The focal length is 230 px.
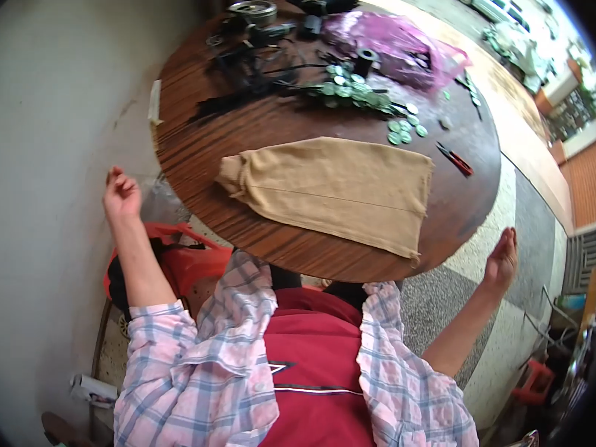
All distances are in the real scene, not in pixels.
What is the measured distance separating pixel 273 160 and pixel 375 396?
1.137 feet

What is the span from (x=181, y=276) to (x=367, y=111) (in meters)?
0.623

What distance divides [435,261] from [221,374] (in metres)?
0.364

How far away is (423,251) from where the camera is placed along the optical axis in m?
0.342

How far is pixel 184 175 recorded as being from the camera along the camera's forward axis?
0.340 m

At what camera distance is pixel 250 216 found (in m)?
0.339

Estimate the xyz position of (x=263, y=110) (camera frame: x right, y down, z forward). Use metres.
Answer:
(-0.058, -0.202, 0.371)

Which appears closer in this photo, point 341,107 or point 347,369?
point 347,369

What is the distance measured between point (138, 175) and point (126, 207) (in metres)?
0.708

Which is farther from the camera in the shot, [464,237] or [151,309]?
[464,237]

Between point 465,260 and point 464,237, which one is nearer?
point 464,237

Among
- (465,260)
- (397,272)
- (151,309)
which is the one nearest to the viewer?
(151,309)

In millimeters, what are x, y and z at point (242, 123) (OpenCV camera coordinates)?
(-96, -176, 365)

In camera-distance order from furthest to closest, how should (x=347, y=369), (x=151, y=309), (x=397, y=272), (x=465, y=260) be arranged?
(x=465, y=260), (x=397, y=272), (x=151, y=309), (x=347, y=369)

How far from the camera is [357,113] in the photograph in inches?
14.70

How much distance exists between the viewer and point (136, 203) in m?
0.306

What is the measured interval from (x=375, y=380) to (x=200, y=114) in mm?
493

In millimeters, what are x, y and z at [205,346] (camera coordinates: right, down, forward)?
(-97, 133, 207)

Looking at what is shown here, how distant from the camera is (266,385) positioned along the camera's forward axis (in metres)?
0.182

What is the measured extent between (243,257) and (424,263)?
34.7 centimetres

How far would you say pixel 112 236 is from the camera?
0.277m

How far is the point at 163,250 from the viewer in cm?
54.2

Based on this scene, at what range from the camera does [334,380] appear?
202 millimetres
